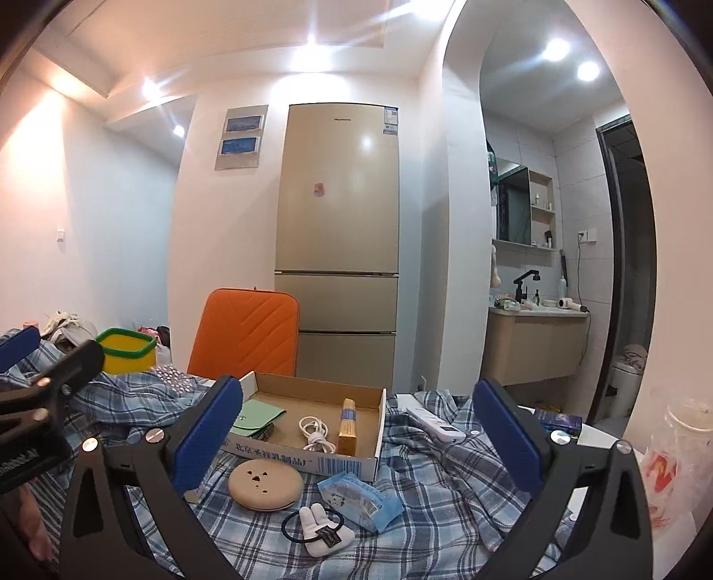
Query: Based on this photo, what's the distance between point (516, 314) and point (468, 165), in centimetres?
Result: 80.0
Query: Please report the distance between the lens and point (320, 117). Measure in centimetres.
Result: 106.3
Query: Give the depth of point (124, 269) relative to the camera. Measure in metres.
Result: 2.290
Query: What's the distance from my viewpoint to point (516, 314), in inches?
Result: 48.6
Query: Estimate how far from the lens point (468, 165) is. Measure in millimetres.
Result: 1197
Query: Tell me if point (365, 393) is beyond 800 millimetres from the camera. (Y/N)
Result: N
